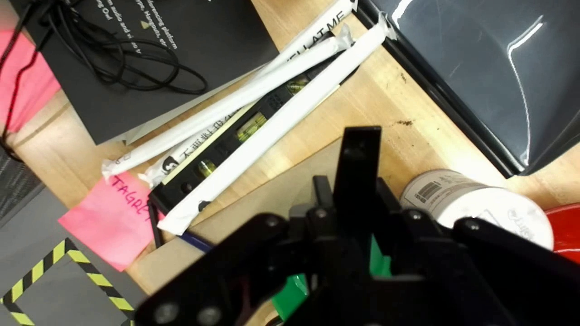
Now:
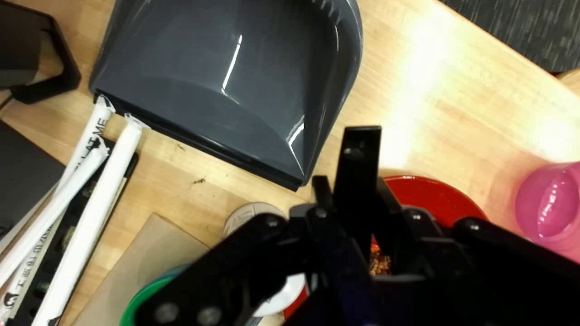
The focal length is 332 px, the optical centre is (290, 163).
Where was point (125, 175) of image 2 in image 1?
[340, 83]
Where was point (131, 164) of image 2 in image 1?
[350, 74]
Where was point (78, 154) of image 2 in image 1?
[301, 42]
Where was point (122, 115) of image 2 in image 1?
[360, 16]
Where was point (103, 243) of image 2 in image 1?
[277, 147]
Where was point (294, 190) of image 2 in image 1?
[506, 176]
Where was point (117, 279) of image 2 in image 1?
[274, 191]
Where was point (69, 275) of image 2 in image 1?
[243, 163]
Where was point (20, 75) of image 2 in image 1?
out of view
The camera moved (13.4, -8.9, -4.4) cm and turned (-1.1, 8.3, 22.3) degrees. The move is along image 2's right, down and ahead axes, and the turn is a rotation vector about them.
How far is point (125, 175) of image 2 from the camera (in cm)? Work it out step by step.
In image 1: (340, 83)
Lens distortion: small
Corrected for the turn = (340, 83) rotated by (1.1, -8.3, -22.3) degrees = (258, 73)
Shift in x = 258 - 125 = 133 px
Pixels from centre = 258 - 290 = -32 px
Depth = (focal length × move right - pixels from centre × move ahead) / shift = (332 × 13.4 - (-32) × (-4.4)) / 133 = (4448.8 - 140.8) / 133 = 4308 / 133 = 32.4 cm
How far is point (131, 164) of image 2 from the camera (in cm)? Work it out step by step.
In image 1: (350, 74)
Lens distortion: small
Corrected for the turn = (350, 74) rotated by (1.1, -8.3, -22.3) degrees = (263, 61)
Shift in x = 263 - 131 = 132 px
Pixels from centre = 263 - 290 = -27 px
Depth = (focal length × move right - pixels from centre × move ahead) / shift = (332 × 13.4 - (-27) × (-4.4)) / 132 = (4448.8 - 118.8) / 132 = 4330 / 132 = 32.8 cm
